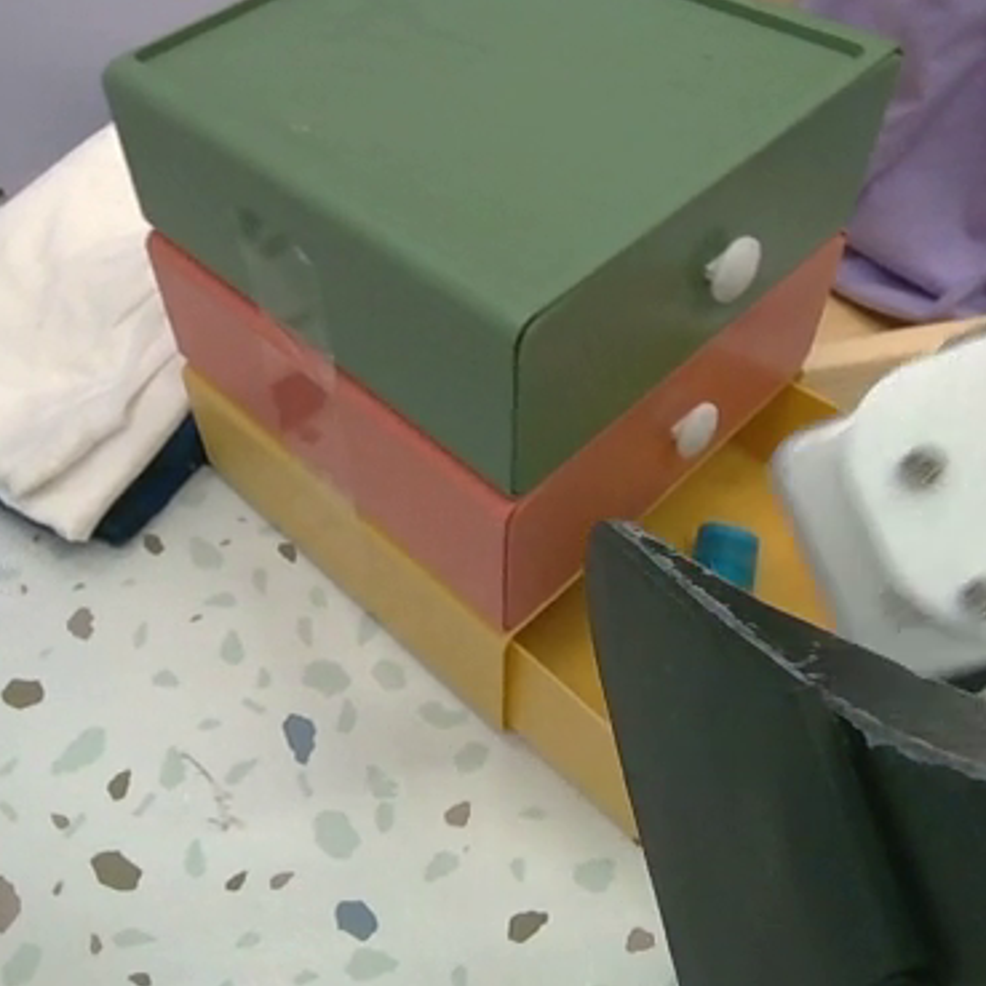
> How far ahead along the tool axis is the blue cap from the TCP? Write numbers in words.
Fifteen centimetres
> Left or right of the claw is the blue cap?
Right
